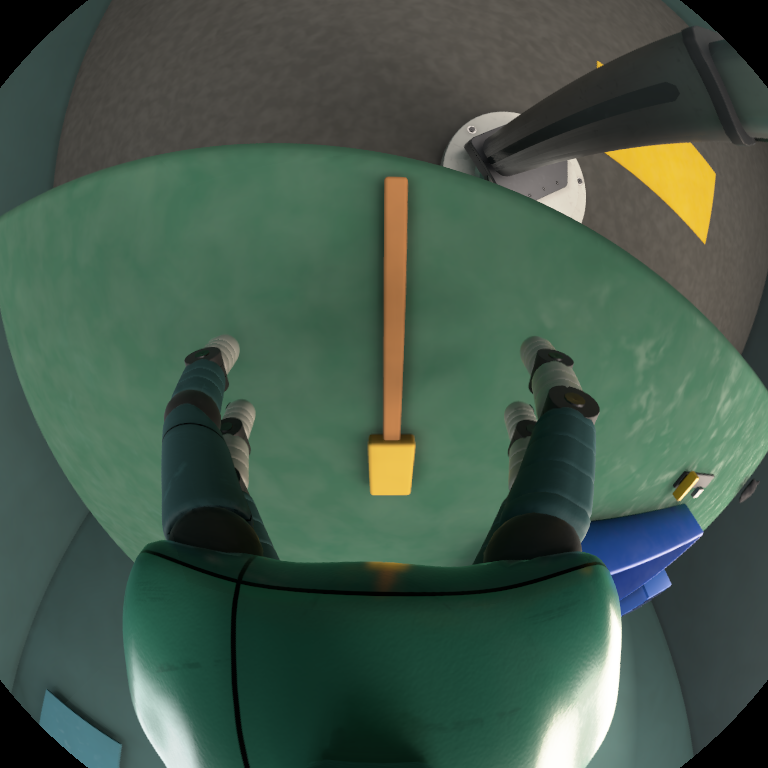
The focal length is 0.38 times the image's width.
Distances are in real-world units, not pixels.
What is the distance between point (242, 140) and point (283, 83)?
0.224 metres

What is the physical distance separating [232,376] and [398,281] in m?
0.132

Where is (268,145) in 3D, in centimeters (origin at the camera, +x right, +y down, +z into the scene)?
(-6.6, -13.6, 11.9)

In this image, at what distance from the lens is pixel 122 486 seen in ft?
0.907

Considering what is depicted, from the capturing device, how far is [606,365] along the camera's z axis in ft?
0.608

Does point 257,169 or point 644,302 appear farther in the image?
point 644,302

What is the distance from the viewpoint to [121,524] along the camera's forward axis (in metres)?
0.348

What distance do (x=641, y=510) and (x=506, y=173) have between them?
748 mm

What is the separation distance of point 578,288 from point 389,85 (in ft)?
2.891

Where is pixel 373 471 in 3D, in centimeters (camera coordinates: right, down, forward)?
(-0.8, 6.7, 21.6)

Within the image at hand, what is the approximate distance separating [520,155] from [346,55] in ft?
2.119

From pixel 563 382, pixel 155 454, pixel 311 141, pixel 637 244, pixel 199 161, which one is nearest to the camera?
pixel 563 382

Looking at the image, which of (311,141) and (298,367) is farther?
(311,141)

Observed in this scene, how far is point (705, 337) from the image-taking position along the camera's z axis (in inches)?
6.55

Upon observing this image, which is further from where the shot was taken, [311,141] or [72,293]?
[311,141]

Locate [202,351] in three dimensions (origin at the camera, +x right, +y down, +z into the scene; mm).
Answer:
(-74, -13, 103)

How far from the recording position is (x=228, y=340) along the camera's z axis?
11.9 centimetres

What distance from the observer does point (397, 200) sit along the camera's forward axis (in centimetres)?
12.8

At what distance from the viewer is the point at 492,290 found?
6.32 inches

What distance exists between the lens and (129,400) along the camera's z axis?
201mm

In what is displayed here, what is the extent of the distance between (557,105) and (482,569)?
0.506 meters

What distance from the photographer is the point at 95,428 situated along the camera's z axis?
0.730 feet

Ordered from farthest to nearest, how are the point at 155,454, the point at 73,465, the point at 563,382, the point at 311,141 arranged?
the point at 311,141 → the point at 73,465 → the point at 155,454 → the point at 563,382
